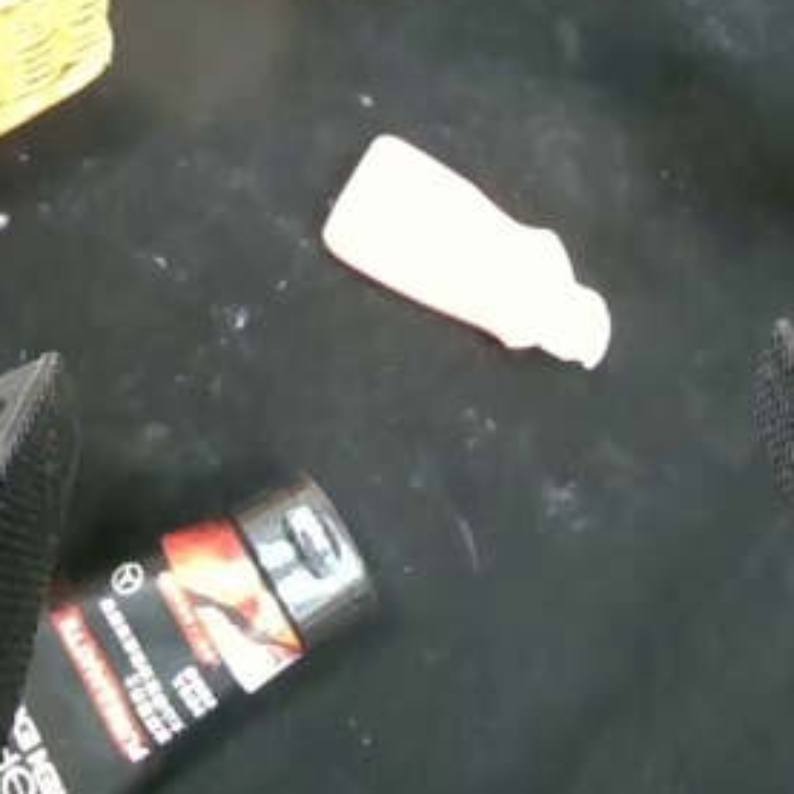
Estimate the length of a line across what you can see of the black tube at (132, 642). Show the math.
Actual size: about 5.2 cm
Edges: (81, 579), (197, 722)
Apparent size = sqrt((197 - 81)^2 + (722 - 579)^2) = 184 px
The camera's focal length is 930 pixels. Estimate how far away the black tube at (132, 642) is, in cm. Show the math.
Depth = focal length * actual size / apparent size = 930 * 5.2 / 184 = 26.3 cm
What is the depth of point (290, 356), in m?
0.340
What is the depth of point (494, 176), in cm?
39.8
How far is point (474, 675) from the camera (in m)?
0.313
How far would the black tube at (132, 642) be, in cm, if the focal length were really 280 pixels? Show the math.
Depth = focal length * actual size / apparent size = 280 * 5.2 / 184 = 7.9 cm
